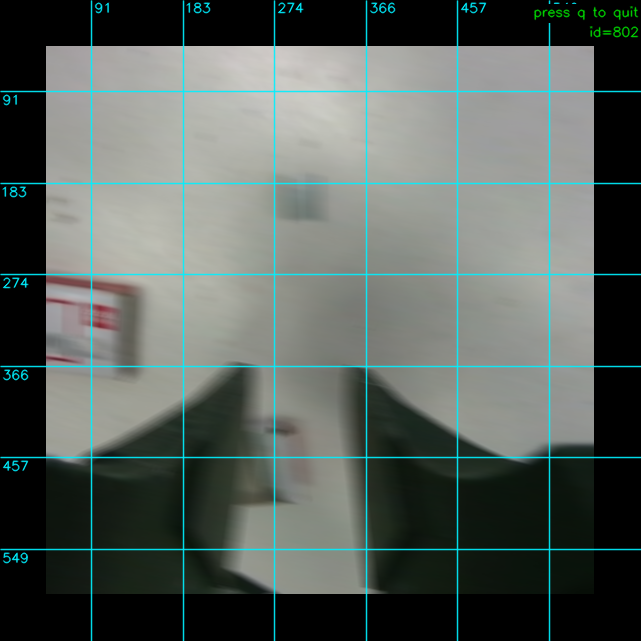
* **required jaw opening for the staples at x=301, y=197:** 0.5 inches
